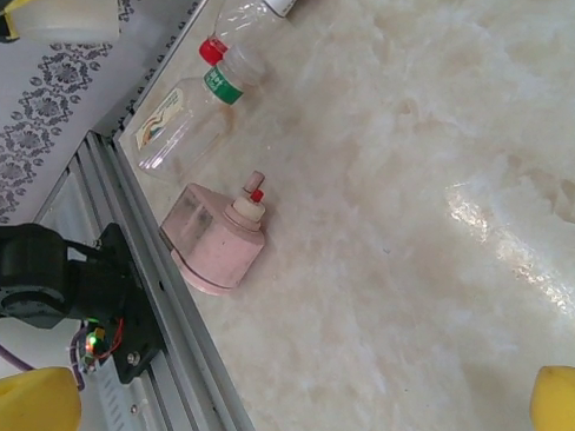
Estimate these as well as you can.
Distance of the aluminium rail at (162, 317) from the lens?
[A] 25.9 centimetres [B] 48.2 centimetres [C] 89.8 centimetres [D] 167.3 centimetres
[B] 48.2 centimetres
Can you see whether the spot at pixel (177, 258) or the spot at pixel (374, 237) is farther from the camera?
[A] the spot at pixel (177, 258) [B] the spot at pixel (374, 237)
[A] the spot at pixel (177, 258)
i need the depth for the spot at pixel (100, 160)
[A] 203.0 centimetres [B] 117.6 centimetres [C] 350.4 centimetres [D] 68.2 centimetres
[D] 68.2 centimetres
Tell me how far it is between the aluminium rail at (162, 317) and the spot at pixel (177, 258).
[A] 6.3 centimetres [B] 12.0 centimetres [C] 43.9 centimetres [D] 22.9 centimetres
[B] 12.0 centimetres
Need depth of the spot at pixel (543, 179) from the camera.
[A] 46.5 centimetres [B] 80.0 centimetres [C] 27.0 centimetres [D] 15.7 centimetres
[C] 27.0 centimetres
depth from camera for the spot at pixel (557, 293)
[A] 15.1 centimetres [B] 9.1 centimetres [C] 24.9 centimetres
[C] 24.9 centimetres
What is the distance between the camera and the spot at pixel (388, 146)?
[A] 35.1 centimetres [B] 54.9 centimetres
[A] 35.1 centimetres
